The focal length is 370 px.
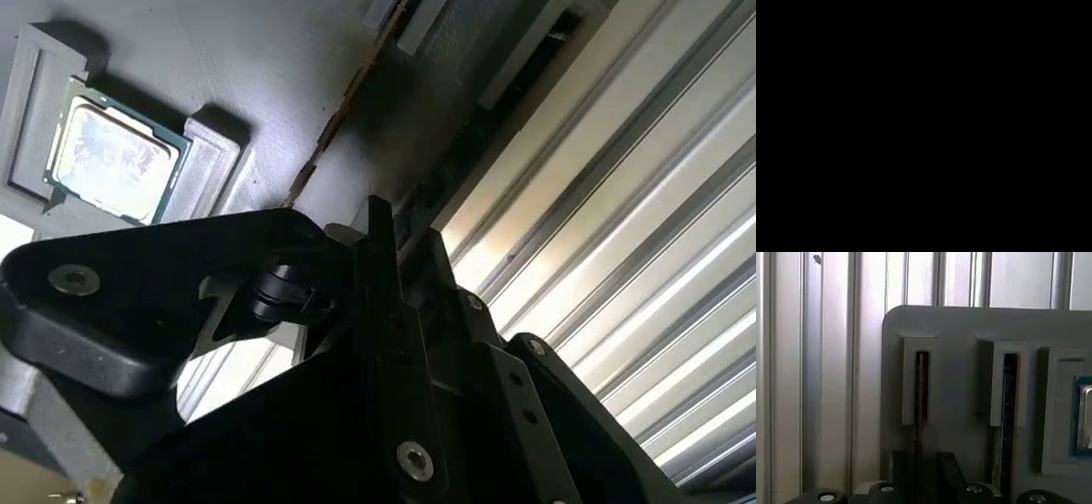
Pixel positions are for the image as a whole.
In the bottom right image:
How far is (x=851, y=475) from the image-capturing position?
7.10 inches

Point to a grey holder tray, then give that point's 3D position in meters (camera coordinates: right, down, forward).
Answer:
(970, 327), at (0.021, -0.023, 0.167)

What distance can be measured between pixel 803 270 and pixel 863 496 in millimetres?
107

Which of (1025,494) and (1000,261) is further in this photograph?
(1000,261)

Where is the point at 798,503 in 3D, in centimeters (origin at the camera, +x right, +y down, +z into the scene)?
(-3.6, 3.6, 10.4)

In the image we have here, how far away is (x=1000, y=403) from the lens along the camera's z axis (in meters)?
0.15

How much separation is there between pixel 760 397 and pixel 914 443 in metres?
0.08

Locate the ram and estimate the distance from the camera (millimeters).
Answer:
(919, 392), 149 millimeters

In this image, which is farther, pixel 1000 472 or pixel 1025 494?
pixel 1000 472

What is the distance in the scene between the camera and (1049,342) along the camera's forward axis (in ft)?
0.56

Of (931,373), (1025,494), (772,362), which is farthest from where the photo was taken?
(772,362)

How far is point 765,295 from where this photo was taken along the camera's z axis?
165 millimetres

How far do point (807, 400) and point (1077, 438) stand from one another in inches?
4.95

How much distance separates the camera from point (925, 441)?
17.1 centimetres

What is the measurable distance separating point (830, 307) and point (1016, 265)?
0.09 m

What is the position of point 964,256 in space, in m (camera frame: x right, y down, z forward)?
(0.019, -0.057, 0.172)

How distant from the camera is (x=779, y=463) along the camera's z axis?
17.6cm

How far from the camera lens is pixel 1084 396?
6.56 inches

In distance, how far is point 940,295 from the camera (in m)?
0.17
